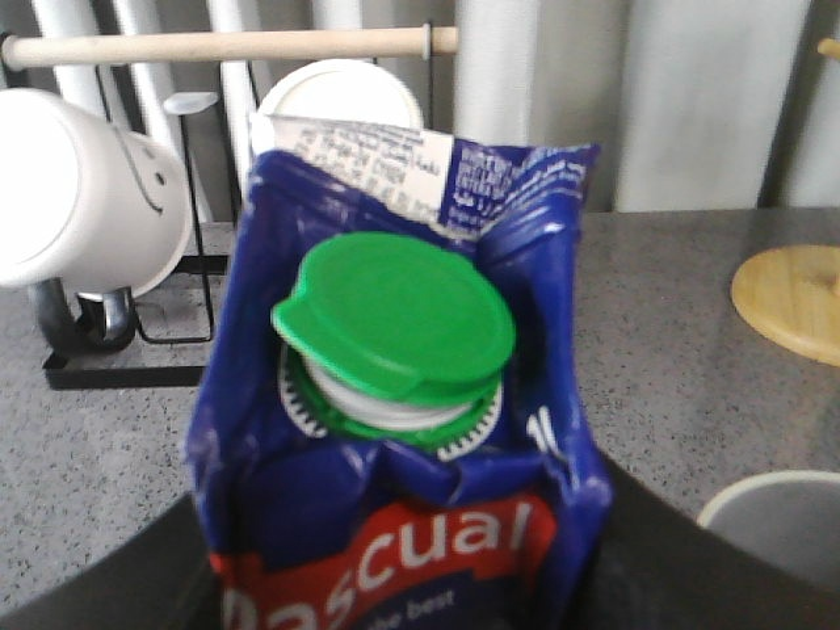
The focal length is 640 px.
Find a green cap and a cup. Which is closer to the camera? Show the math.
Green cap: pixel (391, 311), depth ≈ 7.9 cm
Cup: pixel (780, 515), depth ≈ 17.5 cm
Depths: 7.9 < 17.5
Closer: green cap
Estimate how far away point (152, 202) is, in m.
0.31
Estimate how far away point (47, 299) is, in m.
0.28
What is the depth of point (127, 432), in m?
0.34
